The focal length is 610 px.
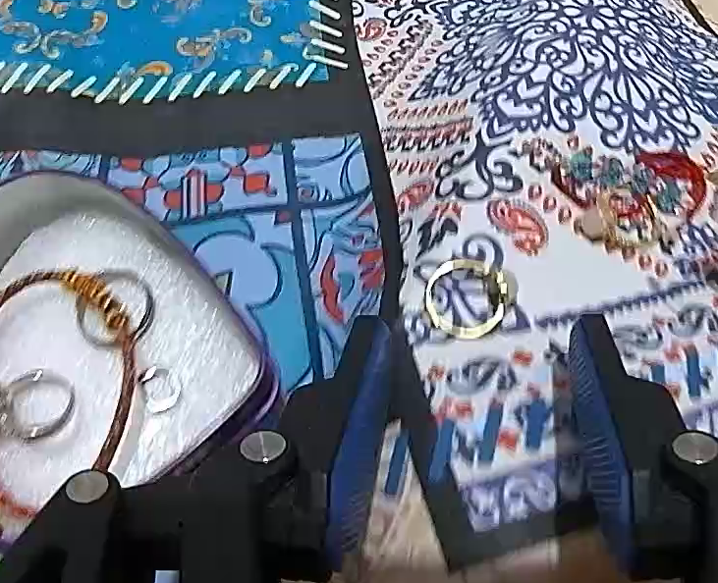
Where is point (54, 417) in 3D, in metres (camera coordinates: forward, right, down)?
(0.129, -0.073, 0.032)

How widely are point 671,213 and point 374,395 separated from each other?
0.10 m

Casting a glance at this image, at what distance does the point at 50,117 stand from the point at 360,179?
11.9 cm

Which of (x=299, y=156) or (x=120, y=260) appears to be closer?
(x=120, y=260)

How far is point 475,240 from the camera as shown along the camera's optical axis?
147 mm

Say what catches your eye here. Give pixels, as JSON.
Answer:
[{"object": "gold ring", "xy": [471, 297]}]

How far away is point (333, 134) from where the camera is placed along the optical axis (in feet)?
0.69

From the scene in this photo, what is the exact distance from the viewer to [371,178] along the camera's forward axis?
0.637ft

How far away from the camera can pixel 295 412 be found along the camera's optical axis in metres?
0.10

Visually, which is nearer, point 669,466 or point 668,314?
point 669,466

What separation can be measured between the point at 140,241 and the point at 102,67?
10.6 centimetres

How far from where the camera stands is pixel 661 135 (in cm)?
16.5

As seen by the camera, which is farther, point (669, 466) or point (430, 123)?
point (430, 123)

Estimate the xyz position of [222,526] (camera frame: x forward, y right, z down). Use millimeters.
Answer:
(73, -18, 30)

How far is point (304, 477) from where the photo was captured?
3.27 inches

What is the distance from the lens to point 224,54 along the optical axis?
0.23m

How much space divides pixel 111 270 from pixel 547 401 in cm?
11.0

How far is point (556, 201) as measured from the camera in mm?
154
